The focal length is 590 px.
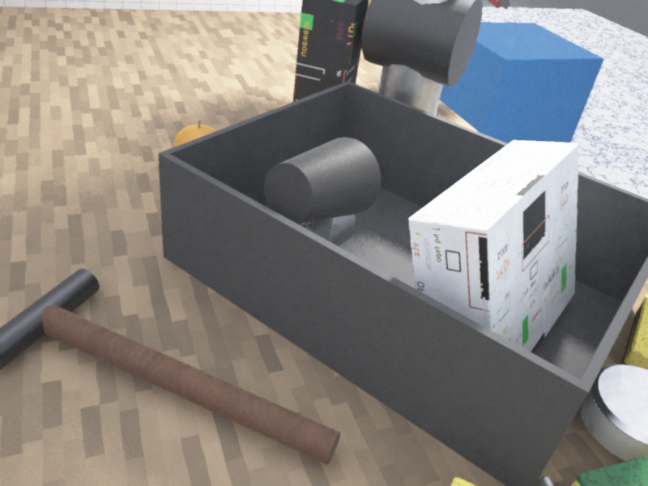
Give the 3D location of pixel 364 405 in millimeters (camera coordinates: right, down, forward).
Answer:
(34, 134, 487)

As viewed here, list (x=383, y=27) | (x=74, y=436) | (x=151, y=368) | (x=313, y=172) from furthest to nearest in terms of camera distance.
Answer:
(x=383, y=27) → (x=313, y=172) → (x=151, y=368) → (x=74, y=436)

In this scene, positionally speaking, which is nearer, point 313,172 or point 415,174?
point 313,172

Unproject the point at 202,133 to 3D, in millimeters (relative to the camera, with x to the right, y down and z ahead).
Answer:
(-147, -133, 719)

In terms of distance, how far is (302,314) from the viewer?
508mm

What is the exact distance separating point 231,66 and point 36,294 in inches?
25.35

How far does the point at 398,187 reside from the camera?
0.757 meters

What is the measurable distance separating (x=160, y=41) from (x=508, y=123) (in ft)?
6.771

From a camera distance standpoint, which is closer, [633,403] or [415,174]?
[633,403]

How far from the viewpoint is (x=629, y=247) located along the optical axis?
23.91 inches

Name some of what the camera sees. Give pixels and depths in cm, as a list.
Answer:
- cup (324,182): 50.6 cm
- hammer (158,368): 46.2 cm
- box (504,240): 43.1 cm

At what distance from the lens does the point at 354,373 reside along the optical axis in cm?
49.7

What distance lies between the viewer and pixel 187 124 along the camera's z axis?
860mm

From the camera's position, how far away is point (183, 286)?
57.8 cm

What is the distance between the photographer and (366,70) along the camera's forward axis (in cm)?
113.4

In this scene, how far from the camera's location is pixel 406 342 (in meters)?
0.444

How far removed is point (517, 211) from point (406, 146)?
0.978ft

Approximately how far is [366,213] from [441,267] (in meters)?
0.287
